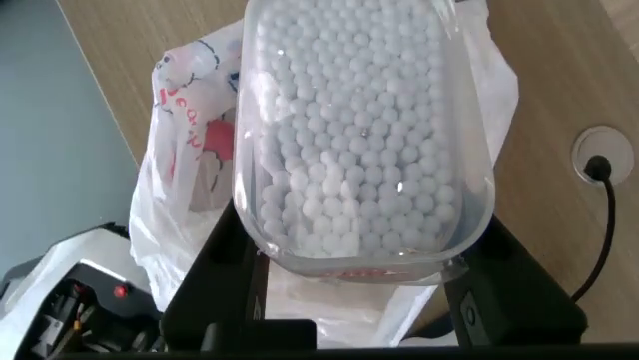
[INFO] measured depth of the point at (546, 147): 13 inches
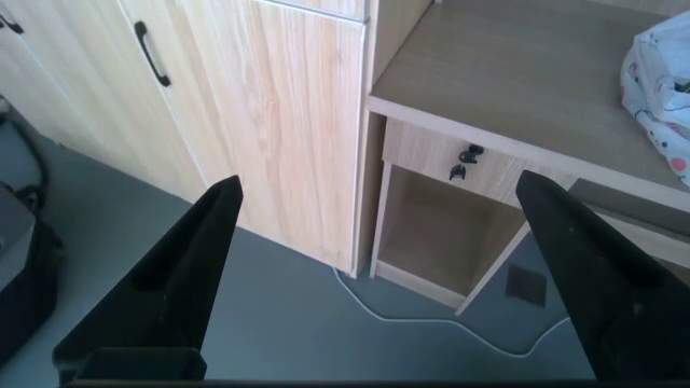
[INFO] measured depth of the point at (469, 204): 43 inches
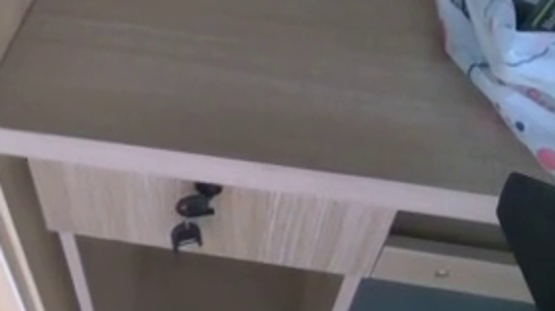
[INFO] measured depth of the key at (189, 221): 20 inches
